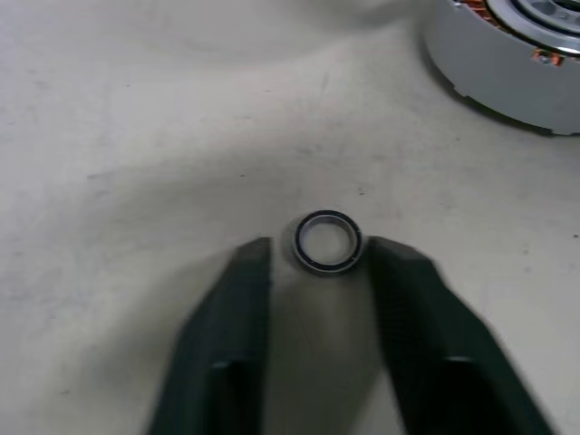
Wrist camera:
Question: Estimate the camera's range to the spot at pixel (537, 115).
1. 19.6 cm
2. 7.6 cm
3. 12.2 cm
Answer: 3

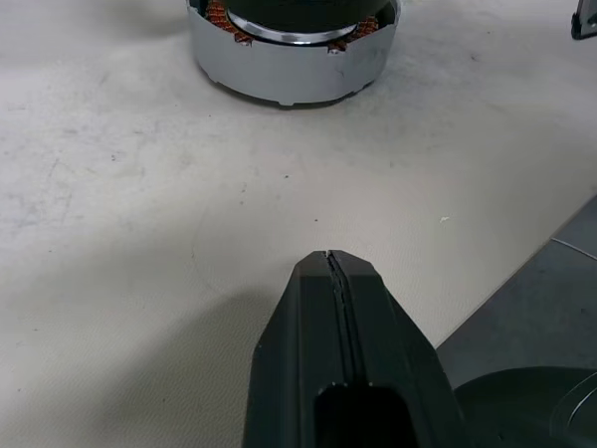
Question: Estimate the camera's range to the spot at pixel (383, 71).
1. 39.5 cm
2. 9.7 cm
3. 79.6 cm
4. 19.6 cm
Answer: 4

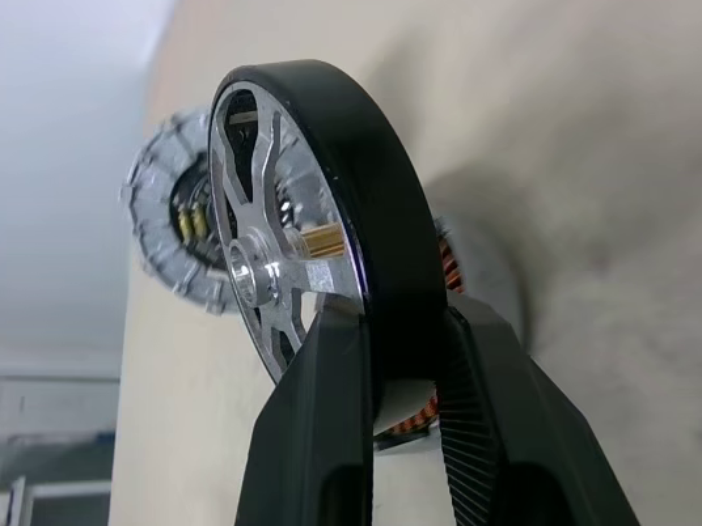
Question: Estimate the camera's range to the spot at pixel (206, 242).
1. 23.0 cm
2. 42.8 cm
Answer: 1

